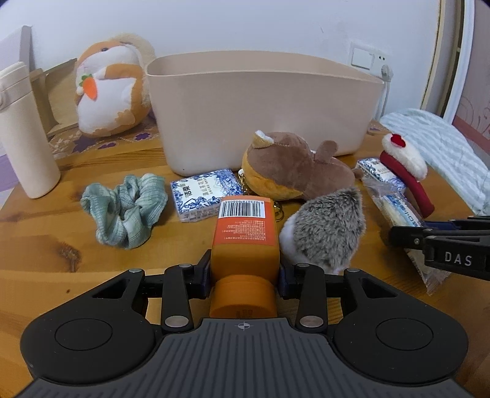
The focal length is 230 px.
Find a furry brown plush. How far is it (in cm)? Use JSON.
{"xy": [281, 169], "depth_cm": 17.9}
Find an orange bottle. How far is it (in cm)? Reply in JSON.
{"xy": [245, 243], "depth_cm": 11.6}
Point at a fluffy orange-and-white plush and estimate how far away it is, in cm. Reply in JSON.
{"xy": [113, 97], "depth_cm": 27.3}
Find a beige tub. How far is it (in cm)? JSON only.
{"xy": [210, 100], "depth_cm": 18.3}
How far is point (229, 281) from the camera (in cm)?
11.0
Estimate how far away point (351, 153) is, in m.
0.305
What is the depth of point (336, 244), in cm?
14.9
